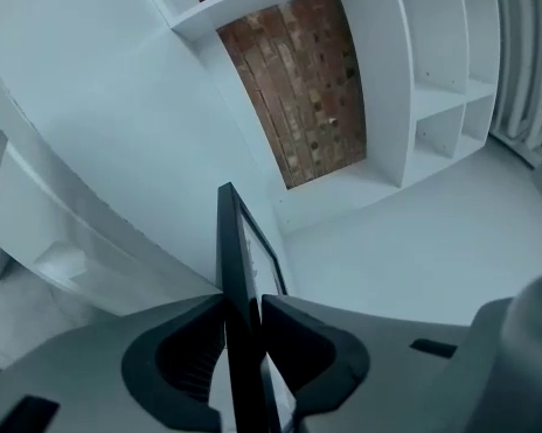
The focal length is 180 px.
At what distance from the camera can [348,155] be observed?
878mm

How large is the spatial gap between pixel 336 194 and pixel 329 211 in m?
0.095

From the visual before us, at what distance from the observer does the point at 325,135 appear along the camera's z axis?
2.525 feet

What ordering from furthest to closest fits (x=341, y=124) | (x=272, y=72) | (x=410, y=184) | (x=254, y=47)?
1. (x=341, y=124)
2. (x=410, y=184)
3. (x=272, y=72)
4. (x=254, y=47)

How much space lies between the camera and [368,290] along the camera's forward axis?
0.690 meters

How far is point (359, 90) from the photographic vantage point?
0.631m

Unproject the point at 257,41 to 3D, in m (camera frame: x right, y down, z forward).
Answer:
(-0.026, -0.595, 0.441)

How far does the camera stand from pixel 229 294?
0.102 metres

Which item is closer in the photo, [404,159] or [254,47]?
[254,47]

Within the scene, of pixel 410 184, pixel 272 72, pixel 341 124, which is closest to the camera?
pixel 272 72

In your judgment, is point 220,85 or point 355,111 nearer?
point 220,85

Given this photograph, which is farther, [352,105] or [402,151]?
[352,105]

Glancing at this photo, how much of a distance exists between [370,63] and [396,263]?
2.502 feet

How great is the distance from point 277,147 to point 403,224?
0.651 metres

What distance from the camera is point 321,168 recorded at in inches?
35.60

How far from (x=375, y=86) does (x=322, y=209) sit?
19.61 inches

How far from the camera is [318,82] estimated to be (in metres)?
0.586

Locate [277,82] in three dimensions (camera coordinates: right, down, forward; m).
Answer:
(0.037, -0.502, 0.561)

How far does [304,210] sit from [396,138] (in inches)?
17.55

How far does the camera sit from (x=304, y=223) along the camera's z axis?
709 mm

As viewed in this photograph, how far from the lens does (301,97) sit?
2.038ft

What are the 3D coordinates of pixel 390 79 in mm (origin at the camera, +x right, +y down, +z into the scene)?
(379, -403, 406)

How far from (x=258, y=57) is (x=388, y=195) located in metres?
0.709
